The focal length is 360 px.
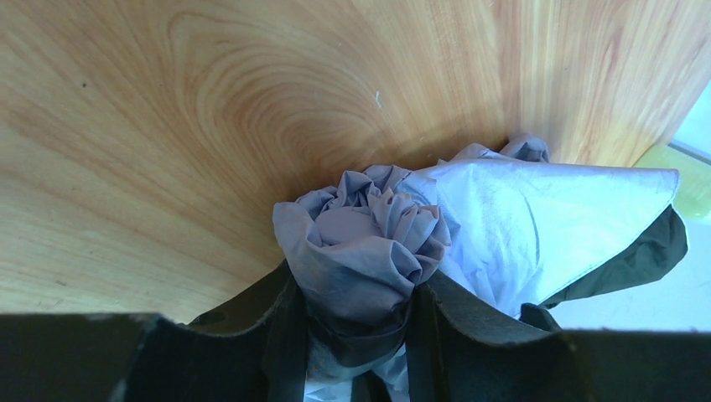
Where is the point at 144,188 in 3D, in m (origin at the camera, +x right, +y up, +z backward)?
(-0.056, 0.004, -0.092)

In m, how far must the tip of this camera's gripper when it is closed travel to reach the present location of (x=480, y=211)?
0.06

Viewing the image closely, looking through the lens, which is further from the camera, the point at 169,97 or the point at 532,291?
the point at 532,291

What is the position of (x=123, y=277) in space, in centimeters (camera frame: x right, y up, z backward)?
(-6.9, -2.1, -10.4)

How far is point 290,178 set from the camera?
0.404 ft

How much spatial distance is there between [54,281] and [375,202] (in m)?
0.09

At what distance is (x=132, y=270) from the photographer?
0.10m

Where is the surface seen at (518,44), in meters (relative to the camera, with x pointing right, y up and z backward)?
(0.070, 0.072, -0.162)

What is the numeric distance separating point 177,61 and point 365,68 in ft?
0.18

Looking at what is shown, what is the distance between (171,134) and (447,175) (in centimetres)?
10.2

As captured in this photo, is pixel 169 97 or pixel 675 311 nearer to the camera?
pixel 169 97

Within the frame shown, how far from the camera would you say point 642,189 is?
0.17 meters

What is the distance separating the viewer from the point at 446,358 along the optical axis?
69 millimetres

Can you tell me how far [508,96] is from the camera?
7.29 inches

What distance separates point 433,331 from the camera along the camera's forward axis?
0.08m

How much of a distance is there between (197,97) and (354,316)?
0.07 meters

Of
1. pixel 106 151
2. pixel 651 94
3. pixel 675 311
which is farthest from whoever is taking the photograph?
pixel 675 311

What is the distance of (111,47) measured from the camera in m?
0.07

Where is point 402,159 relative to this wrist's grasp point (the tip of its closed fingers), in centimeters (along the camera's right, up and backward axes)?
(1.9, 3.7, -0.9)

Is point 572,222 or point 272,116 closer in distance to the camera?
point 272,116

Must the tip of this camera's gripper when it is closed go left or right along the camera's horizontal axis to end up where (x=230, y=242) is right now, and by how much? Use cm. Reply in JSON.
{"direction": "left", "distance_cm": 4.3}

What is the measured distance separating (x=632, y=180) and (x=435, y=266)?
128mm

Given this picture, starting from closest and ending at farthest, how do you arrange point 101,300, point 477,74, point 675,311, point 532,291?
point 101,300 < point 477,74 < point 532,291 < point 675,311

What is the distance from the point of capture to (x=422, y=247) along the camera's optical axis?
11.9 cm

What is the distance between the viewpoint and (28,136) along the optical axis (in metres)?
0.07

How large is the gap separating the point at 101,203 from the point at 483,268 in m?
0.15

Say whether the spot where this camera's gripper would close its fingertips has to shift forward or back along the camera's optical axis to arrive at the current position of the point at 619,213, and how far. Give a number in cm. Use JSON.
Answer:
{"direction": "forward", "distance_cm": 2.4}
